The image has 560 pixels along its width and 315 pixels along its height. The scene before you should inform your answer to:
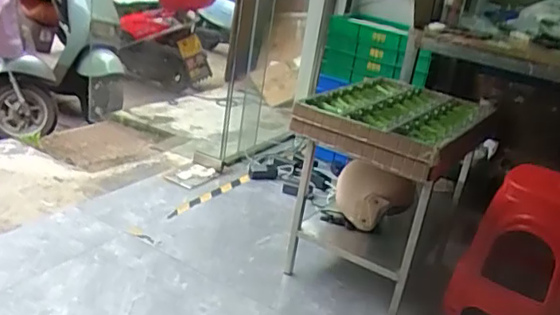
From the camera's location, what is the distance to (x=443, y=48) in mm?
1917

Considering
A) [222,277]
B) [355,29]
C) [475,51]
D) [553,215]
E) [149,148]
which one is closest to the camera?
[553,215]

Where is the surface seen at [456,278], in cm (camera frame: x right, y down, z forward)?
(55.5, 38.1, 172.6)

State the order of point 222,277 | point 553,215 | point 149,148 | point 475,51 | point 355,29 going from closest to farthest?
1. point 553,215
2. point 222,277
3. point 475,51
4. point 355,29
5. point 149,148

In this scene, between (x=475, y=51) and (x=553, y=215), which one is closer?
(x=553, y=215)

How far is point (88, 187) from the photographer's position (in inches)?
87.59

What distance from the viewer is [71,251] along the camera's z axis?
1.75 m

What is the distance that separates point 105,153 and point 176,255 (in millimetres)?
1080

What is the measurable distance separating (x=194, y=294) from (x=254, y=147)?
1.26 m

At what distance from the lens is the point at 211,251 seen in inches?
74.31

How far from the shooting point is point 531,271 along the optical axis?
1.59m

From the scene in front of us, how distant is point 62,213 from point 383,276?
1.17 meters

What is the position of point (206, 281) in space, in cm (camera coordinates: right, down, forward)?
(-22.9, 38.8, 171.3)

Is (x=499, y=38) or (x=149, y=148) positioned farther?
(x=149, y=148)

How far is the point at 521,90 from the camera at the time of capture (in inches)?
94.65

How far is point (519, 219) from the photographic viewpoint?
158.0 cm

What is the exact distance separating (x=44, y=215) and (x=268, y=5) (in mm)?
1422

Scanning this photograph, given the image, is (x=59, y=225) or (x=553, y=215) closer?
(x=553, y=215)

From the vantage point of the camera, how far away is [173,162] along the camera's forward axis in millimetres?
2545

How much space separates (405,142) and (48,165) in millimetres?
1665

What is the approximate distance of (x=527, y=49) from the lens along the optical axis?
6.745 feet

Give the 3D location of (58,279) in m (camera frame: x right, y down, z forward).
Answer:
(-0.644, 0.355, 1.600)

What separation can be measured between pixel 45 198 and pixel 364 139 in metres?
1.31
